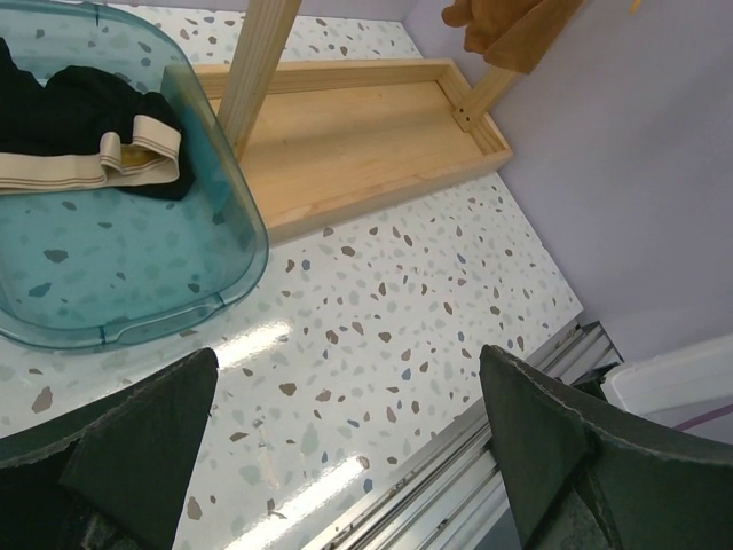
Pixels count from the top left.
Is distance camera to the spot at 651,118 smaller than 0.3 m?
no
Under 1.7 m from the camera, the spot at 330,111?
yes
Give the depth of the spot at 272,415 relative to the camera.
0.477 m
